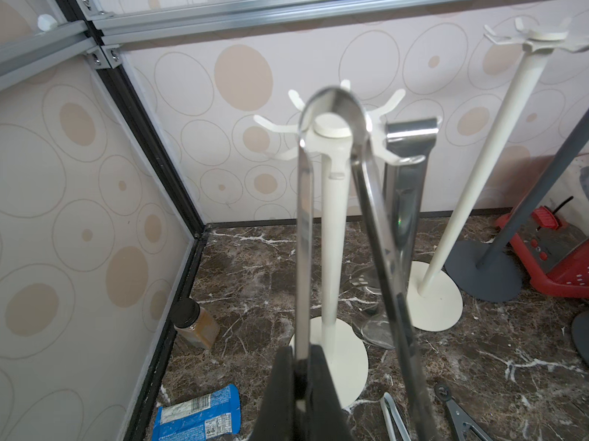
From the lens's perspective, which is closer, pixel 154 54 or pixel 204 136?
pixel 154 54

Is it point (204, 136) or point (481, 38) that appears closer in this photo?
point (481, 38)

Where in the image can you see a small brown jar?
(195, 325)

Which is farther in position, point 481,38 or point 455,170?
point 455,170

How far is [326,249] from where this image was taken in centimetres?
21.1

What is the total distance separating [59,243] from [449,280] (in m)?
0.660

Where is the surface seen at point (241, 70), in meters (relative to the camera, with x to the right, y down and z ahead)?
(-0.093, -0.249, 0.437)

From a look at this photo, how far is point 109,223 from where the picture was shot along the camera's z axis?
0.429 m

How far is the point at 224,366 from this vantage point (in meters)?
0.439

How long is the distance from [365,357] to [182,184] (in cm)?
52.6

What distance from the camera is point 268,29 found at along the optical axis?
1.298 feet

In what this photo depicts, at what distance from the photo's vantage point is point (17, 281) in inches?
11.68

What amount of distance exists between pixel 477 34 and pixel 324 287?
45.9 centimetres

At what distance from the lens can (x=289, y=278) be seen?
54.1cm

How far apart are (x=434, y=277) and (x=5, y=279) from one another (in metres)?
0.598

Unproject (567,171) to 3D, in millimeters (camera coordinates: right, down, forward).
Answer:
(470, -78, 416)

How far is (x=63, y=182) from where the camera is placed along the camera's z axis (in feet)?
1.161

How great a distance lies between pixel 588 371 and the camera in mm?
378
